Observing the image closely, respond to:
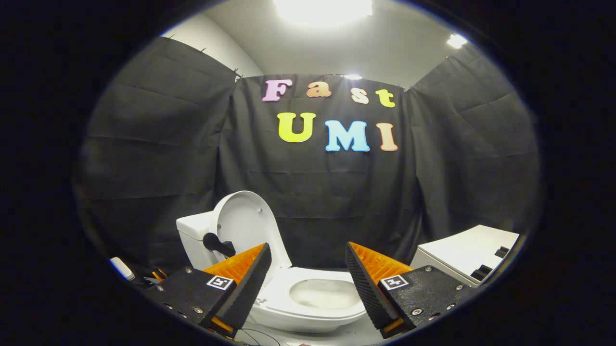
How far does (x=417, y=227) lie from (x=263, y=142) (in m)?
1.431

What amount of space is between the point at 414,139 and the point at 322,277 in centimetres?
138.3

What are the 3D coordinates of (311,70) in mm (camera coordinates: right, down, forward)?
(-36, -2146, 2088)

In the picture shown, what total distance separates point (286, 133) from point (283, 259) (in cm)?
103.8

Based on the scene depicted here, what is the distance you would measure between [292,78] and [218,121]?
87.7 cm

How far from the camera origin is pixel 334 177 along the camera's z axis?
1.185 metres

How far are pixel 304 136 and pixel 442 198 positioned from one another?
1182 mm

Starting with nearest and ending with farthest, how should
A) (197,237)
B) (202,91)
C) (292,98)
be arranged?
(197,237) → (202,91) → (292,98)

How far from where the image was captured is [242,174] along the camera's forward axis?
44.75 inches

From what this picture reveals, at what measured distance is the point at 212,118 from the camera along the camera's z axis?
1020 mm

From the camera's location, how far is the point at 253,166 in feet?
3.766

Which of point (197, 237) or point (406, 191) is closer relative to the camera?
point (197, 237)

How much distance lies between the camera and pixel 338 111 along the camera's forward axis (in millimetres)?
1274

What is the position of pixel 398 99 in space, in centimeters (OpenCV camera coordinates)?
(92.2, -99.2, 131.0)

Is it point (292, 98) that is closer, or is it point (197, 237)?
point (197, 237)

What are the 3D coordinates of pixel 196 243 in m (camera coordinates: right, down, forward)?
(-0.278, 0.175, 0.268)

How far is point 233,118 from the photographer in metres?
1.132

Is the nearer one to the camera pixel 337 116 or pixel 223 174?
pixel 223 174

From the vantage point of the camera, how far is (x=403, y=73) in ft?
5.203

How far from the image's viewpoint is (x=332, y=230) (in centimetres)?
114.0

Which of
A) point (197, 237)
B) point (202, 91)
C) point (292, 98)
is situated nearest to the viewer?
point (197, 237)

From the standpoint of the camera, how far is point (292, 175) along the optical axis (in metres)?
1.171

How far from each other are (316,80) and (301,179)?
1182 millimetres
